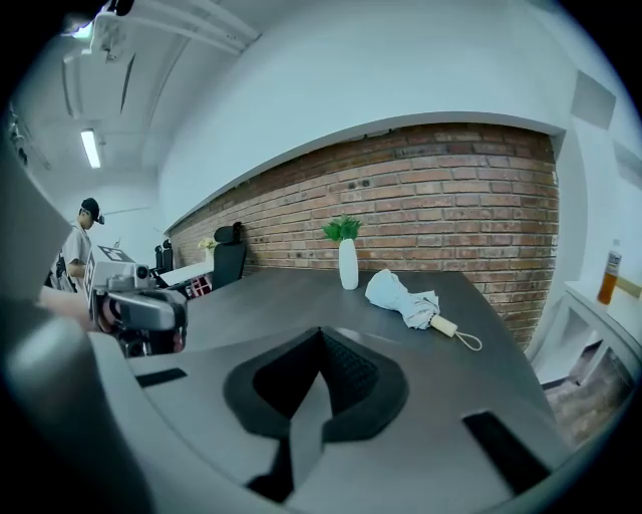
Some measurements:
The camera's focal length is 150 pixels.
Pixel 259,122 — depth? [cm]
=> The depth of pixel 259,122 is 71.7cm.
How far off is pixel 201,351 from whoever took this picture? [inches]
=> The z-distance from the camera to pixel 201,351 is 12.2in.
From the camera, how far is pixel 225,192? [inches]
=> Pixel 225,192 appears at a camera distance of 48.2in.
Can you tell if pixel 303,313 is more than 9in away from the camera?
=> yes
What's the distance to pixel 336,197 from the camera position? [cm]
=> The distance from the camera to pixel 336,197 is 76.9cm.
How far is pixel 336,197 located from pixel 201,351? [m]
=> The real-world distance between pixel 336,197 and pixel 201,351 is approximately 0.843m.
